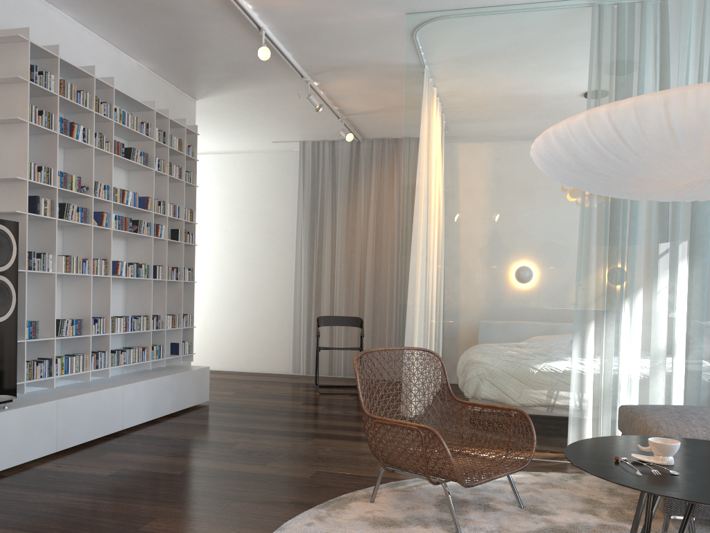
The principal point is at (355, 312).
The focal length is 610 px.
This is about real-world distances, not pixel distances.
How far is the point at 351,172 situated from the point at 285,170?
100cm

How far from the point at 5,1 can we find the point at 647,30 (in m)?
3.75

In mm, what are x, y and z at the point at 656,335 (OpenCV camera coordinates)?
(1773, 134, 3601)

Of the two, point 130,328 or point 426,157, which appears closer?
point 426,157

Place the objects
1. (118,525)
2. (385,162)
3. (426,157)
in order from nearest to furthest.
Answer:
(118,525)
(426,157)
(385,162)

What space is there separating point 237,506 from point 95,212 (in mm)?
2426

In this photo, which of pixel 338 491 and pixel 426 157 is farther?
pixel 426 157

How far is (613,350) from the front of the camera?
144 inches

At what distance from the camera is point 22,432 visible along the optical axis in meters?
3.32

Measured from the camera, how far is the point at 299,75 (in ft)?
16.3

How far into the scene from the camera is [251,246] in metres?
7.71

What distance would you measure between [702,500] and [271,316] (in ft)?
21.0

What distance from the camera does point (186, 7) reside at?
12.8 ft

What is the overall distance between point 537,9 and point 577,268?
62.6 inches

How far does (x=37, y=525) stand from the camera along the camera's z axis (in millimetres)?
2523

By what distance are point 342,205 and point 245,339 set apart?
2.12 metres

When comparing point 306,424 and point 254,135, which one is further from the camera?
point 254,135

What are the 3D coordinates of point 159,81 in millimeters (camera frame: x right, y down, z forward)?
(-1649, -1944, 5163)

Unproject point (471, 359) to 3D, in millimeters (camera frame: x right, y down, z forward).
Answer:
(730, 296, 3852)

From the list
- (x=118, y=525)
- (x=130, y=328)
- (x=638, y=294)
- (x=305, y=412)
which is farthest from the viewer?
(x=305, y=412)

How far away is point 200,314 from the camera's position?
25.9 ft

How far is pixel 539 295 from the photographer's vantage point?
375 centimetres

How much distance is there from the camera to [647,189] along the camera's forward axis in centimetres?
255
